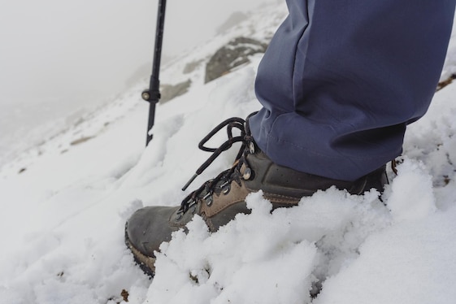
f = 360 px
Work out whether the boot toe cap or the rocky outcrop at (232,56) is the more distant one. Answer: the rocky outcrop
please estimate depth for the point at (299,145)
I need it in centimetres. No need to be exact. Answer: 29 centimeters.
Range to the black shoelace? I need it in centimetres. No need to be exact. Answer: Close to 36 centimeters.
Say the depth of the point at (195,236). I need it in centimetres. No need to be exact. Answer: 35 centimeters, roughly.
what depth is the hiking boot at (232,193) at
I need it in centimetres. No need to be exact. Answer: 34 centimeters from the camera.
What's the distance between the boot toe cap at (149,228) and the rocky outcrop at (232,56)? I need it in centimetres. No need to be exact. Answer: About 167 centimeters apart.
distance from the black shoelace at (226,174) to the hiking boot at (232,193)? I need it in centimetres. No need to be exact. Answer: Estimated: 3 centimeters.
